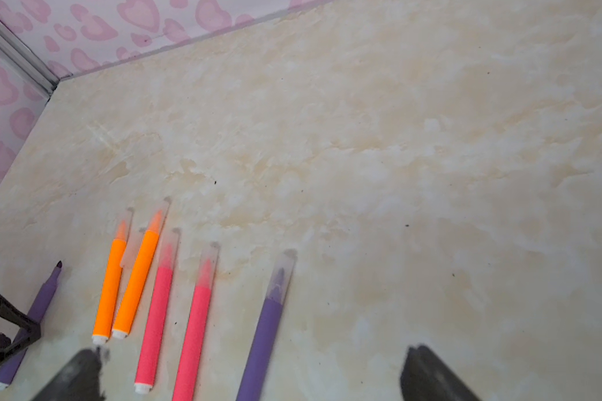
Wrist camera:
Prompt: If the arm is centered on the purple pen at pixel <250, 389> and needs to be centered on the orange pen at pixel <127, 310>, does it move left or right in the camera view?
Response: left

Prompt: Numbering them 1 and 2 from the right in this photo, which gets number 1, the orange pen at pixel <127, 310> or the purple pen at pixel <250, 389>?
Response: the purple pen

